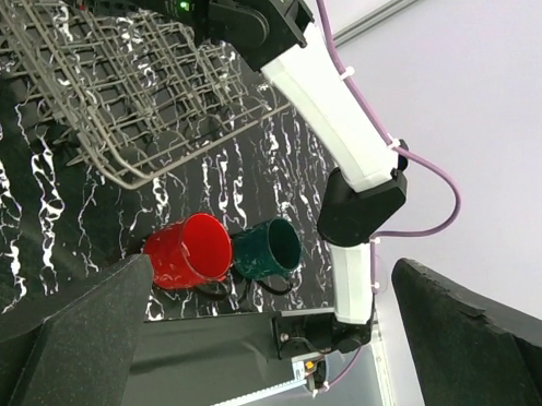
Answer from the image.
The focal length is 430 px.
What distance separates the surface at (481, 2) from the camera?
The surface at (481, 2) sits about 98.8 centimeters away.
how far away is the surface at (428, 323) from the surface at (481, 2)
They're about 109.7 centimeters apart.
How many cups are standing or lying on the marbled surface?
Two cups
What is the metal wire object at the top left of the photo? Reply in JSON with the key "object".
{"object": "dish rack"}
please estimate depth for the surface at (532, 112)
Around 88.8 centimeters.
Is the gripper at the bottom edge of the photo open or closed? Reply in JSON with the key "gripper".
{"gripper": "open"}
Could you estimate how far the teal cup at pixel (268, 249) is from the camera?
That's 64.3 centimeters.
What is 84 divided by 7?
It is 12
